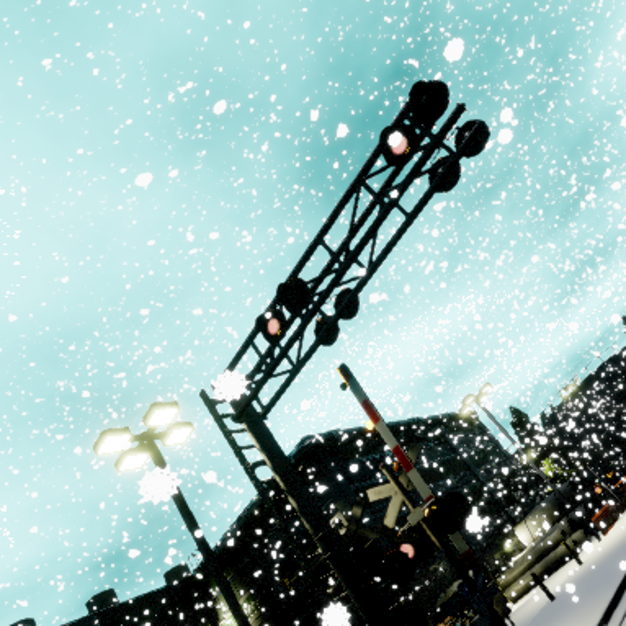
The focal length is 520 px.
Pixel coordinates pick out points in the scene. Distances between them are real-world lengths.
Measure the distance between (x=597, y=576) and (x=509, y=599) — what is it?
17.5 meters

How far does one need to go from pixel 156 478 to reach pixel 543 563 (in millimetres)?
33517

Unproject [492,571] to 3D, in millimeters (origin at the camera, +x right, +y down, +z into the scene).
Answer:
(11908, 17109, 31908)

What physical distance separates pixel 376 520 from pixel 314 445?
588 centimetres

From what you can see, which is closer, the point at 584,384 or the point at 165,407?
the point at 165,407

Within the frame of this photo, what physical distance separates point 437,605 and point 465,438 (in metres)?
21.2

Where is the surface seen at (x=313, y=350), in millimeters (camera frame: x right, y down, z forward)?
(67, 853, 11346)

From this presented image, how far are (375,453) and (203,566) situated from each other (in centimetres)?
1540

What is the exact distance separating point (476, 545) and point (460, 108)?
32.5 m

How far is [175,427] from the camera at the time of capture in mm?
14343

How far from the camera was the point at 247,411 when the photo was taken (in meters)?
11.9

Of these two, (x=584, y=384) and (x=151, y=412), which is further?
(x=584, y=384)

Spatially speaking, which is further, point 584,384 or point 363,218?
point 584,384

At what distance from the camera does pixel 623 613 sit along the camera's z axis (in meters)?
10.0

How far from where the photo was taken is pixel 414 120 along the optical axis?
9.13 metres

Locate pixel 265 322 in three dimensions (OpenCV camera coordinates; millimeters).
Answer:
(-870, 243, 10671)

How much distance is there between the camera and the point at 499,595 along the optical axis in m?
9.41

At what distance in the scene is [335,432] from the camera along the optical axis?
3209 cm

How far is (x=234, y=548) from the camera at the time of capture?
34881 mm

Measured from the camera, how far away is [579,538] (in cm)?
2856

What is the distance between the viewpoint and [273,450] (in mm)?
11250

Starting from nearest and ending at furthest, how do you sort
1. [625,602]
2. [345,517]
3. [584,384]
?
[625,602] → [345,517] → [584,384]

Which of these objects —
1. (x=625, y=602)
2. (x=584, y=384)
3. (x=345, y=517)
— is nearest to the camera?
(x=625, y=602)
